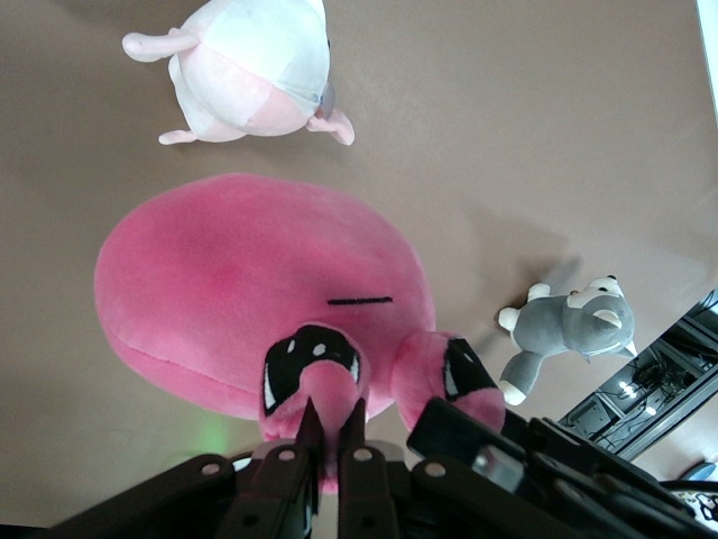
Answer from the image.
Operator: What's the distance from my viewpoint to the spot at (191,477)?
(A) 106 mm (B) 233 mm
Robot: (A)
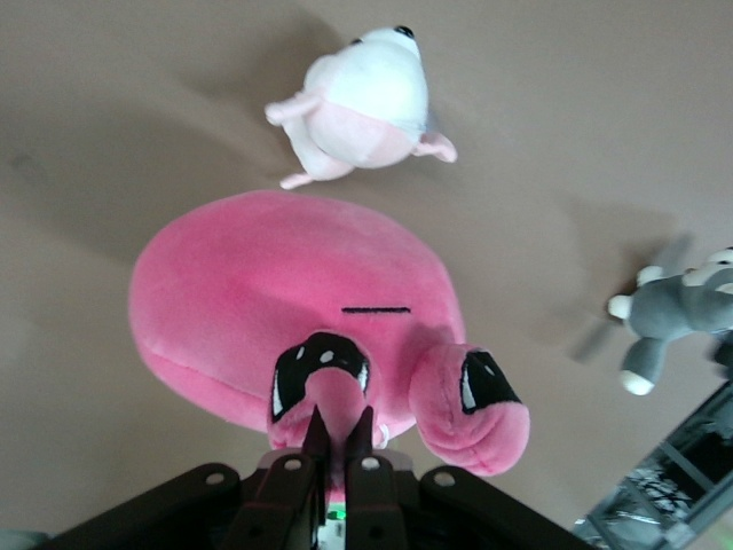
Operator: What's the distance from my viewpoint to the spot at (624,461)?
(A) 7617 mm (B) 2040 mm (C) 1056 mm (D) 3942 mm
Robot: (C)
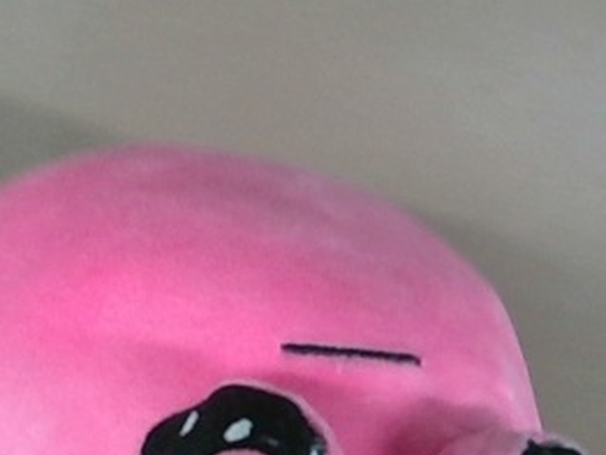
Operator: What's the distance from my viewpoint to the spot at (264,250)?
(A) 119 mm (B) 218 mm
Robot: (B)
